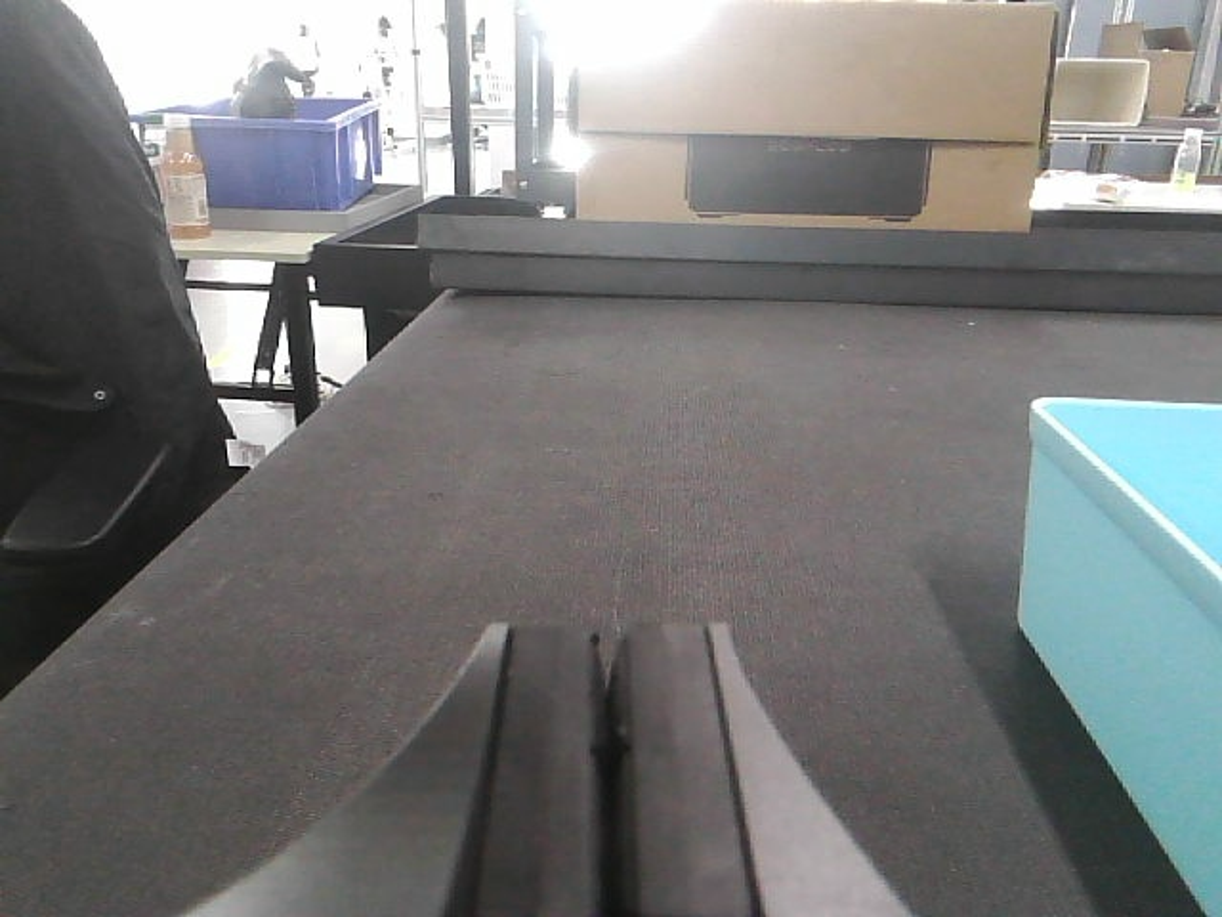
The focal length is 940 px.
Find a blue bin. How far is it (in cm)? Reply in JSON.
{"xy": [316, 161], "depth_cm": 131.8}
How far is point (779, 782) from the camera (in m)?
0.08
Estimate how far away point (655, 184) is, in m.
0.96
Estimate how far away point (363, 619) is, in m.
0.41
